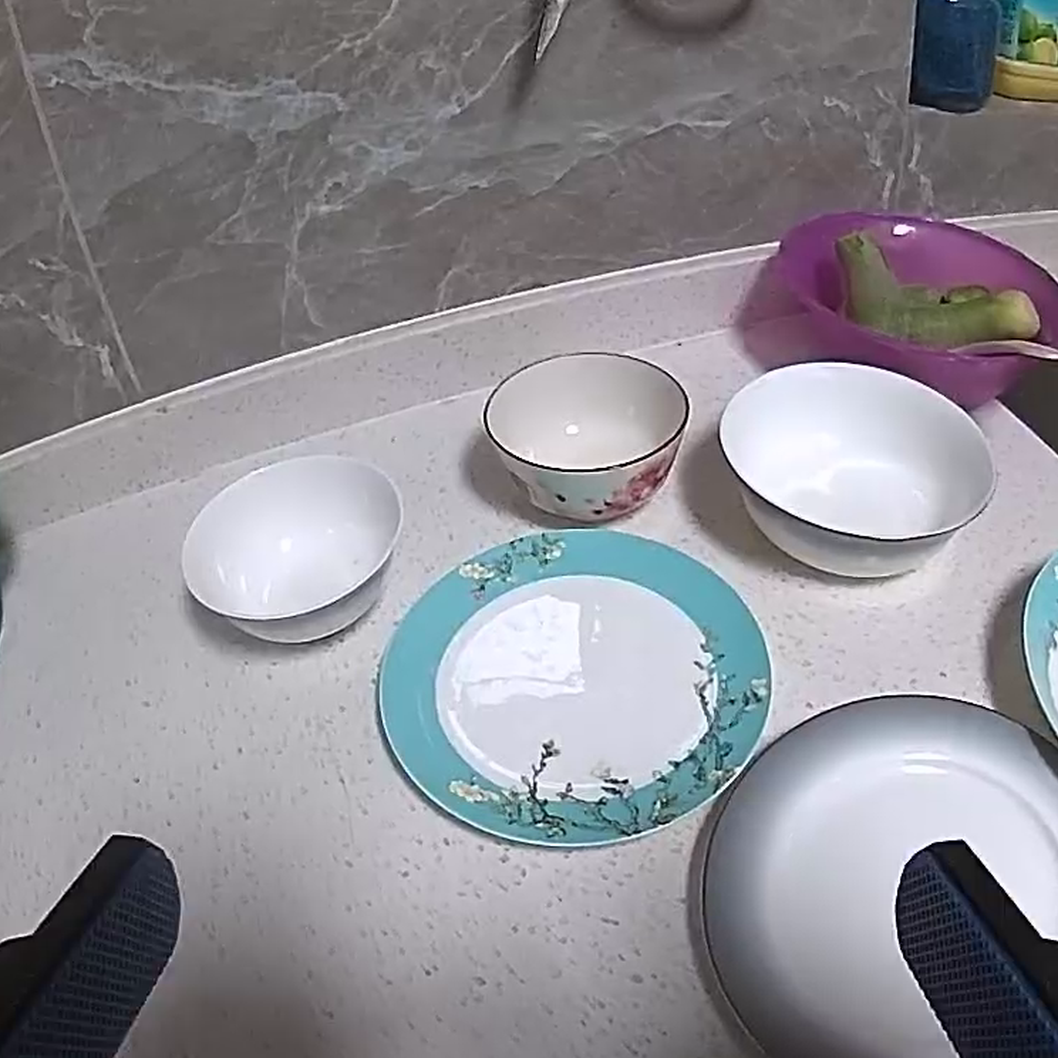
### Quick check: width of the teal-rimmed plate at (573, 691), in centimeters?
Around 20.5 centimeters

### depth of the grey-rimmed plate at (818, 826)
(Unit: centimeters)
Around 39.2 centimeters

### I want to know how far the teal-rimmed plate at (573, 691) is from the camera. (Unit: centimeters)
Around 46.5 centimeters

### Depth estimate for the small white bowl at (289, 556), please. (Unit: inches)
Around 20.0 inches

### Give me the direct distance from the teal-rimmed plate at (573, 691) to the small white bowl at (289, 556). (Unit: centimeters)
Around 18.7 centimeters

